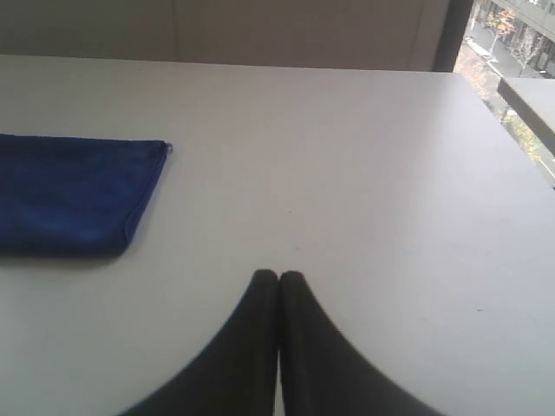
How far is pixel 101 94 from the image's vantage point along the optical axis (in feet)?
1.951

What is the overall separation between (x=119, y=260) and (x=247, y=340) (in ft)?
0.930

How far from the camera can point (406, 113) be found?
57.6 centimetres

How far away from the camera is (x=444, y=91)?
25.14 inches

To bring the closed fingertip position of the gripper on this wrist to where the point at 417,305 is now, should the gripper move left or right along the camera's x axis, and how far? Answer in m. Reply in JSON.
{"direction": "right", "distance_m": 0.103}

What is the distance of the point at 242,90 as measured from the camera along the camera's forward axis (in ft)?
2.039

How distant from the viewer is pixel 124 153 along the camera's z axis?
453 millimetres

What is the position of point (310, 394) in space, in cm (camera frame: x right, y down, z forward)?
(0.5, 3.0, 6.4)

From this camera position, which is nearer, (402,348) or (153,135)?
(402,348)

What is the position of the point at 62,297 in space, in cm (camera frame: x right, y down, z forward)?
(-15.0, 7.6, 30.4)

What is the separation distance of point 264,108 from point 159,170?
0.191 m

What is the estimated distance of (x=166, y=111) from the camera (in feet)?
1.829

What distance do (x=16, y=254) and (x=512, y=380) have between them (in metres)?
0.364

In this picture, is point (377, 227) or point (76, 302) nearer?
point (76, 302)

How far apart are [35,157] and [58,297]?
20.4cm

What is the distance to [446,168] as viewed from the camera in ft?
1.524

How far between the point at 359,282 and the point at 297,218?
0.086 m

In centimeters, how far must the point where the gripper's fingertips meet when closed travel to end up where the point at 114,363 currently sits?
19.2

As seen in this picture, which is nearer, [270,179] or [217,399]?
[217,399]

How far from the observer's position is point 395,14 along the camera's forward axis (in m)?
0.976

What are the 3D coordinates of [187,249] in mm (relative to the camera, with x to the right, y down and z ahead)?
(-72, 48, 350)

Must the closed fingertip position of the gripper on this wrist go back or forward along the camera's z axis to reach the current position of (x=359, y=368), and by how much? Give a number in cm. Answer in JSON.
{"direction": "back", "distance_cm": 4.8}

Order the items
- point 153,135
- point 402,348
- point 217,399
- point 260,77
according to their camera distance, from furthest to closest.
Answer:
point 260,77 > point 153,135 > point 402,348 > point 217,399

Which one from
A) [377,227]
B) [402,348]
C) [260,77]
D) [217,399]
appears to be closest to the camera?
[217,399]

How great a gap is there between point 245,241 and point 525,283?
0.724ft

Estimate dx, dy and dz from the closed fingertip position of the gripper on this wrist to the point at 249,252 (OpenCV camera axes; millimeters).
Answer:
(-21, 19, 229)

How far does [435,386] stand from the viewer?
26.1 cm
